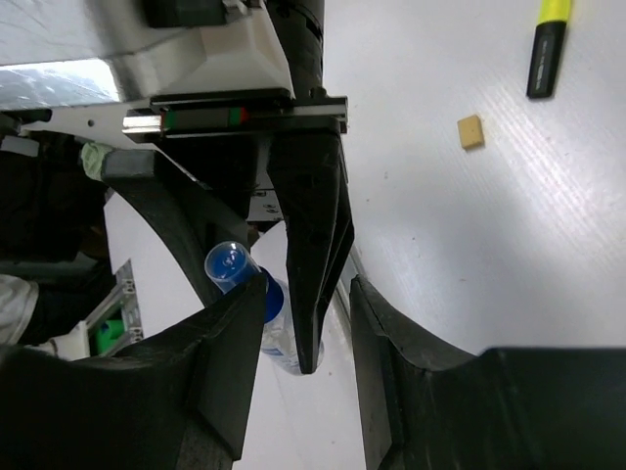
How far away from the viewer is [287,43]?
6.19 inches

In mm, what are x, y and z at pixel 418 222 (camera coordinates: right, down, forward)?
(116, -11, 462)

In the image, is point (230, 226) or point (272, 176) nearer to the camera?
point (272, 176)

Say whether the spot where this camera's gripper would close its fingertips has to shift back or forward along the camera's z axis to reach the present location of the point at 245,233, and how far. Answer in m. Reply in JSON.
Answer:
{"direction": "forward", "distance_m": 0.053}

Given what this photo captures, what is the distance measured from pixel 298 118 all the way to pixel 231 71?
24 millimetres

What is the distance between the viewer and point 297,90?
6.03 inches

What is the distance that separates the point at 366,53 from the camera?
54.1cm

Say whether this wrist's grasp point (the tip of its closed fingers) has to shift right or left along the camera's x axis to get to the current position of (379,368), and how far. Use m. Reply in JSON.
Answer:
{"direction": "right", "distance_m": 0.018}

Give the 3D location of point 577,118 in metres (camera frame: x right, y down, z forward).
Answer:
(0.249, -0.110, 0.369)

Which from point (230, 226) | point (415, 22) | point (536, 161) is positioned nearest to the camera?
point (230, 226)

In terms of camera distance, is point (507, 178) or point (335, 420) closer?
point (507, 178)

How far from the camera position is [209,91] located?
126 millimetres

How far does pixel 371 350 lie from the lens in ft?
0.297

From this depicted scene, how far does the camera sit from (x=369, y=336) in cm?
9.2

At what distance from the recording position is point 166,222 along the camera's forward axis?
14.8 centimetres

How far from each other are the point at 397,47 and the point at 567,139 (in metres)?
0.250

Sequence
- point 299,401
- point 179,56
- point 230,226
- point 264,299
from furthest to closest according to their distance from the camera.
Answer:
1. point 299,401
2. point 230,226
3. point 264,299
4. point 179,56

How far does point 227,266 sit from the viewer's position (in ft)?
0.469

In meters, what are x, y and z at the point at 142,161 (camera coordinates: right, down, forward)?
(-0.059, -0.024, 0.126)

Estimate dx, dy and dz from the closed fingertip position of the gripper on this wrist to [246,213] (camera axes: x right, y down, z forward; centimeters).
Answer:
(-3.4, -2.9, 5.8)

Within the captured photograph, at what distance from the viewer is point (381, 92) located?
1.693ft

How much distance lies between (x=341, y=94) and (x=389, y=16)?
0.121 metres

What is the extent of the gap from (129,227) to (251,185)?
88.2cm

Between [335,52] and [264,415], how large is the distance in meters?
0.563

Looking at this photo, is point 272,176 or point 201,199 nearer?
point 272,176

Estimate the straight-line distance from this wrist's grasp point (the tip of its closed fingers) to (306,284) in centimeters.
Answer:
1.2

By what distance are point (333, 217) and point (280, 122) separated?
3.9 cm
